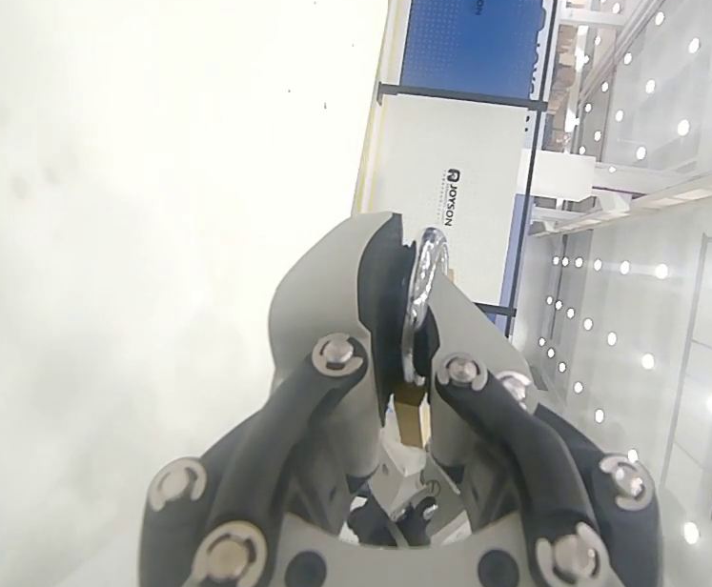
The point at (535, 315) is how far from the camera in metres?
Answer:
7.45 metres
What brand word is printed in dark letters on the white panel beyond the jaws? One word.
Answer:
JOYSON
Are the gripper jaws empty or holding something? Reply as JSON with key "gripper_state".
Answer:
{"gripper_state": "holding something"}
Compare the point at (306, 177) with the white panel at (452, 197): which one is closer to the camera?
Answer:
the point at (306, 177)
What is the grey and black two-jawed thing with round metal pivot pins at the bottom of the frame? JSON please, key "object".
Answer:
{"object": "robot gripper"}
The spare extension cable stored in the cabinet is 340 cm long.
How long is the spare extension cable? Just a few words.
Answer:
340 cm
